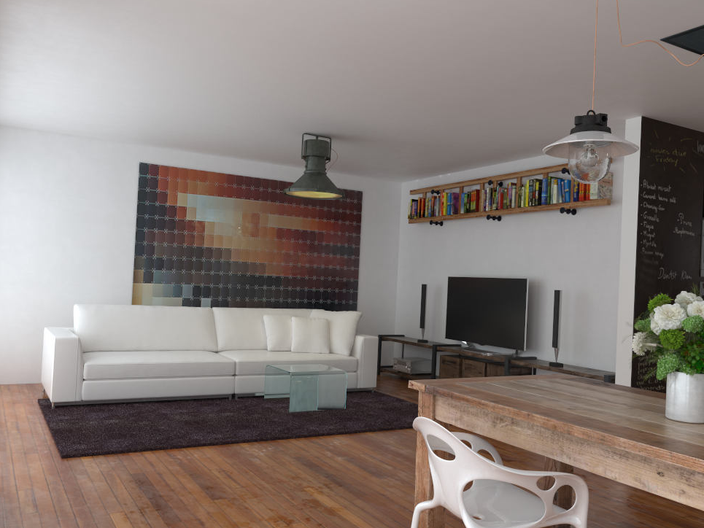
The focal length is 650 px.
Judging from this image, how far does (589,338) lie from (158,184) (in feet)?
15.3

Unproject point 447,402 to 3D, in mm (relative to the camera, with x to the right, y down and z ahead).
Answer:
(397, 578, 2683)

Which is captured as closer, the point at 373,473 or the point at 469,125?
the point at 373,473

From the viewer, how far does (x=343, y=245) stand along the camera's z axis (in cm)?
815

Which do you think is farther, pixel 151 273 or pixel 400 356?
pixel 400 356

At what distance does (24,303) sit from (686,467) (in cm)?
621

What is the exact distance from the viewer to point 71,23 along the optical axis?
359 cm

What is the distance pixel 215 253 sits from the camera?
24.0ft

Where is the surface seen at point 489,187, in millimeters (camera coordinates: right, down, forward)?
(1511, -843, 7093)

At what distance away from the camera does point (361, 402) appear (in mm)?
6130

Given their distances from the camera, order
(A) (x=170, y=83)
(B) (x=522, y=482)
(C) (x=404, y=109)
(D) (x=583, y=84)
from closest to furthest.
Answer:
(B) (x=522, y=482)
(D) (x=583, y=84)
(A) (x=170, y=83)
(C) (x=404, y=109)

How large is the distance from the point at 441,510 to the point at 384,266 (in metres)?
5.78

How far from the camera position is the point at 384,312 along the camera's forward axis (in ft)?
27.7

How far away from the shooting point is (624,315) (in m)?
4.89

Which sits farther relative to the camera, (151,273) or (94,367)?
(151,273)

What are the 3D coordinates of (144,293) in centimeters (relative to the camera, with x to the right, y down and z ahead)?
(-223, 32, 693)

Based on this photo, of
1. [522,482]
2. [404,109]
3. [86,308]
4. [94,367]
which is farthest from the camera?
[86,308]

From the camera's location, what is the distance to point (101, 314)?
6001mm

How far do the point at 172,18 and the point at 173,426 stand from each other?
287 centimetres

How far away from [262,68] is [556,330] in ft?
11.3

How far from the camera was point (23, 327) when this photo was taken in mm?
6368

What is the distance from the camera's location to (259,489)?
11.5 ft

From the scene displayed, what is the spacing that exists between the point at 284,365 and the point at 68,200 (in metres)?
2.82
